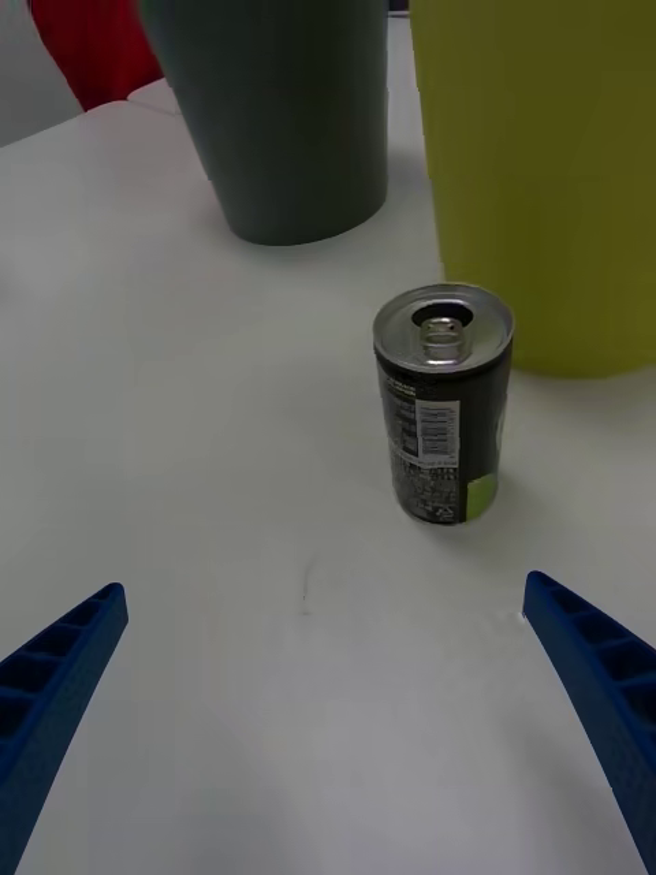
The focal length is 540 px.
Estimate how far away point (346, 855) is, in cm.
17.7
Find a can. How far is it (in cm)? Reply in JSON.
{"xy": [443, 372], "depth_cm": 18.7}
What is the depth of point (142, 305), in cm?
44.0
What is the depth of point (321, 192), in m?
0.434
